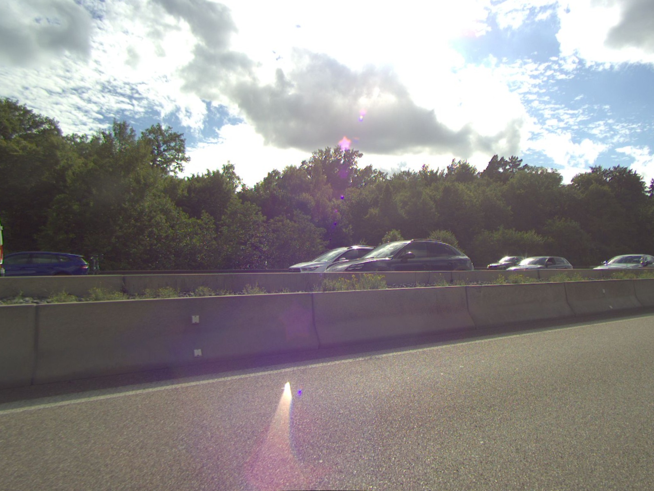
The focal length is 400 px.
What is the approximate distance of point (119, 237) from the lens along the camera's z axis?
29643mm

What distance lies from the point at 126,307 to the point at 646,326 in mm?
9527

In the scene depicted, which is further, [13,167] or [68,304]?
[13,167]

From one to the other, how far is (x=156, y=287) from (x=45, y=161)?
1613 inches

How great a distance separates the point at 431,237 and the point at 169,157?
3840 cm

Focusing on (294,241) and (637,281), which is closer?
(637,281)

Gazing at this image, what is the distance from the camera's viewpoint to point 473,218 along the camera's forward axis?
6382 centimetres

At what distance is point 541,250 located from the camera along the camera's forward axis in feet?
190

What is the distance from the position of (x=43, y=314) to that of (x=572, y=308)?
10432mm

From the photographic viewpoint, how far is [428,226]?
192 feet

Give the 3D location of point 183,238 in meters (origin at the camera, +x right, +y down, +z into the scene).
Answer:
(-11.75, -0.56, 33.02)

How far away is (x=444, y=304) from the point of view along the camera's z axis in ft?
25.4

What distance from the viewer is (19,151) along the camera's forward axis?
37.1 meters

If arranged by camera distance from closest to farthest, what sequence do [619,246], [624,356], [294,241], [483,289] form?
[624,356] → [483,289] → [294,241] → [619,246]

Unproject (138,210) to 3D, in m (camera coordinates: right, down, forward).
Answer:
(-16.01, -2.80, 34.14)

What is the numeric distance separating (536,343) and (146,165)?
31.3 m

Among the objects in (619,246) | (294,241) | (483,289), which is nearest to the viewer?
(483,289)

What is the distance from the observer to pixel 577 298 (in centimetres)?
1013

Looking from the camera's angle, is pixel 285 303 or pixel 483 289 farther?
pixel 483 289

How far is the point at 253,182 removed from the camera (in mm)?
50626

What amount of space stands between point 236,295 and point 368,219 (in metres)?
50.7

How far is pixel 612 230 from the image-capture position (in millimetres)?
79588

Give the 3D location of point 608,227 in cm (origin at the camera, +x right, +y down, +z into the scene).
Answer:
(5285, -316, 7550)
